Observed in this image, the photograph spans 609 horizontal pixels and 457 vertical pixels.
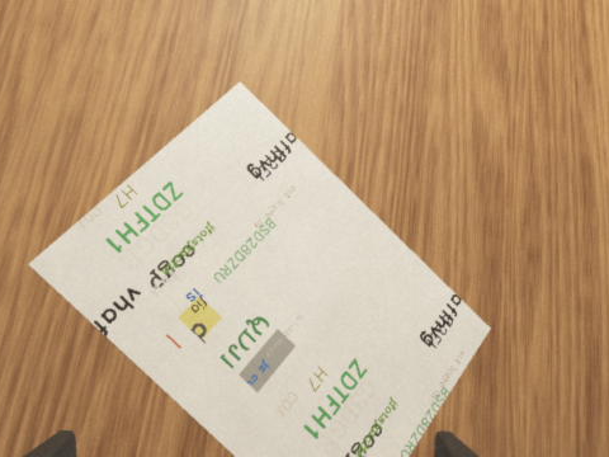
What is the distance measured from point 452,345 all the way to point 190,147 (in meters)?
0.27

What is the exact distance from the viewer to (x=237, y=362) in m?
0.32

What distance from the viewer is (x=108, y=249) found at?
0.30 m

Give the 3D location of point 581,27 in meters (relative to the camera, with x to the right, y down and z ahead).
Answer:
(0.304, -0.221, 0.508)

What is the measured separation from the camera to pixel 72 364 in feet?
0.93

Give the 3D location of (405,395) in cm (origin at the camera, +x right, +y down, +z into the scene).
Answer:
(7.8, 13.0, 35.2)

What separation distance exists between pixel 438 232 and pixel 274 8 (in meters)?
0.24

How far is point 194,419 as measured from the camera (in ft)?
0.98

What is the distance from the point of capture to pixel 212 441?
30.1 centimetres

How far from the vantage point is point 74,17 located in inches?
13.01

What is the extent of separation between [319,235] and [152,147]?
0.477 feet

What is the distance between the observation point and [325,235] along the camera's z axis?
0.36m

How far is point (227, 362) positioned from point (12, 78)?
256 mm

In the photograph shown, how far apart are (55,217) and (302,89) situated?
22.0 centimetres

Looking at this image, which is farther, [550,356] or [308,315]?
[550,356]

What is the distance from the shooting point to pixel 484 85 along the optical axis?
0.45 m

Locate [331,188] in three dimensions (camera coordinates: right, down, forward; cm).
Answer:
(2.2, -3.3, 37.0)

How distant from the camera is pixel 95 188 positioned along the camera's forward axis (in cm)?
31.0

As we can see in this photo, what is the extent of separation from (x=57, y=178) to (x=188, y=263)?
4.30 inches
